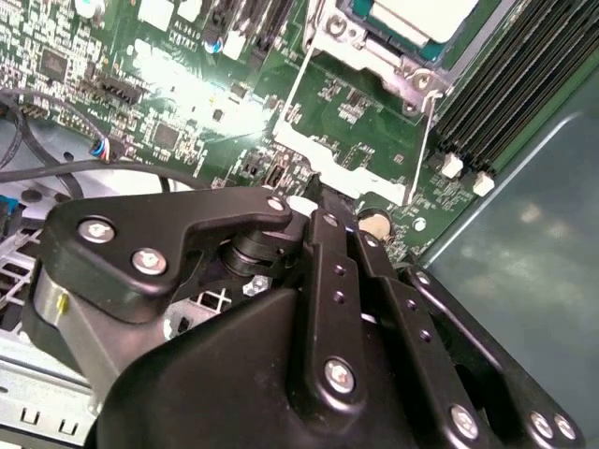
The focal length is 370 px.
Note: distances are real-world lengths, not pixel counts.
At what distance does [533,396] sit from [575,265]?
0.443 feet

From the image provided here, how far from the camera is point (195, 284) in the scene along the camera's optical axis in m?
0.098

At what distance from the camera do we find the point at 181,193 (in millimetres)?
96

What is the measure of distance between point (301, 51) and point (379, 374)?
0.143 m

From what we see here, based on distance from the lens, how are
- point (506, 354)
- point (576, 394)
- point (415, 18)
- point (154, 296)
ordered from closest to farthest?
point (154, 296), point (506, 354), point (415, 18), point (576, 394)

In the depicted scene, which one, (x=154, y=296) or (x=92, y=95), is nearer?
(x=154, y=296)

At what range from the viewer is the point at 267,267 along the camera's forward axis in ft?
0.369

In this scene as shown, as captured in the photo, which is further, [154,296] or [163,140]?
[163,140]

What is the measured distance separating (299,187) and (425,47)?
9.1 centimetres

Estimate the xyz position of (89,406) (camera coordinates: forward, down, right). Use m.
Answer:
(0.181, 0.091, -0.103)

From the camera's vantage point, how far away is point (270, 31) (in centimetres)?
16.1

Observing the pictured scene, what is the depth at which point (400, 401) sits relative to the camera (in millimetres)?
73

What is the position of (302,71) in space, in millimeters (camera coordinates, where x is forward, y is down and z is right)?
(172, -70, 2)

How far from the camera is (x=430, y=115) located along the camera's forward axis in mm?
181

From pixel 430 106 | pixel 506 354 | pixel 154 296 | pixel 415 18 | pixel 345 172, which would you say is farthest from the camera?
pixel 345 172

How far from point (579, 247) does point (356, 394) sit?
0.173 meters

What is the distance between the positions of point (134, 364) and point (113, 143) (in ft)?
0.543

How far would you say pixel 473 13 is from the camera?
0.512 feet

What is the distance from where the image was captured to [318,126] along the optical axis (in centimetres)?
18.7

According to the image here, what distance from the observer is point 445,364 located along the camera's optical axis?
3.07 inches

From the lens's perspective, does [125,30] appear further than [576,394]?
No

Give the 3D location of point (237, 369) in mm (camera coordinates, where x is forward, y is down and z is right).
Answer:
(63, 25, -10)

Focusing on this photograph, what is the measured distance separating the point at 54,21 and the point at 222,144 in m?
0.090
